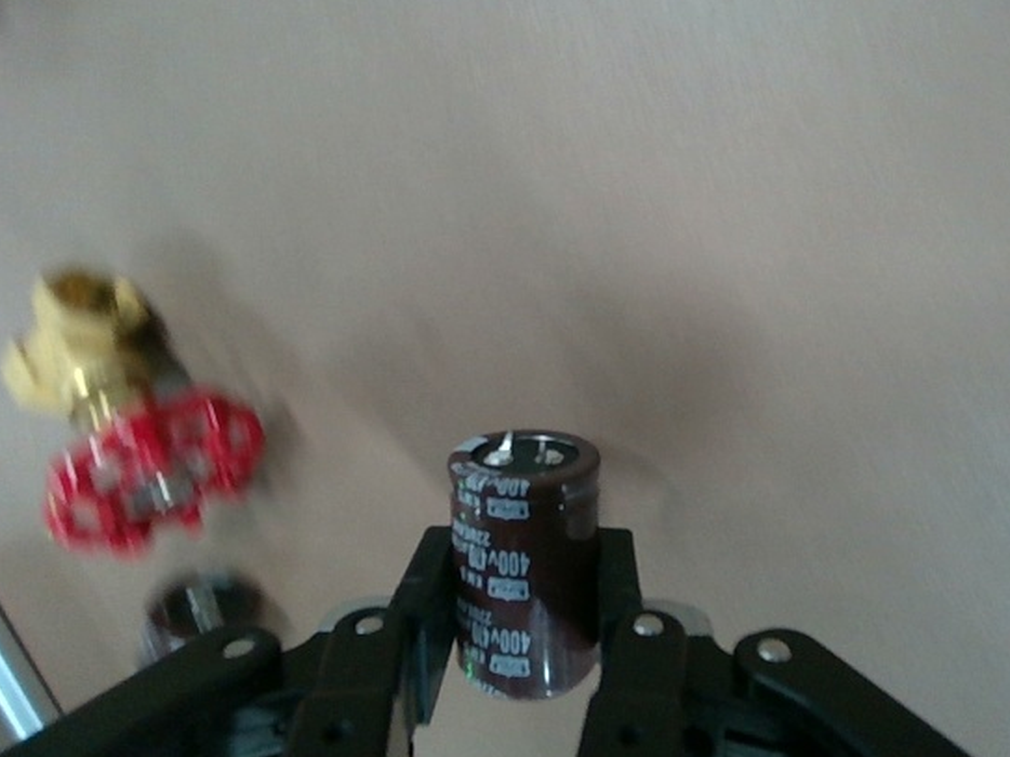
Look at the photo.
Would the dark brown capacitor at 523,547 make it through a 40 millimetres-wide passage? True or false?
True
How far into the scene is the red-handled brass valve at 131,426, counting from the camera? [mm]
Approx. 163 millimetres
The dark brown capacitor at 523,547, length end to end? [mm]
Approx. 51 millimetres
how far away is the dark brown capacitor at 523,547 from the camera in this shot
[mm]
Approx. 130 millimetres
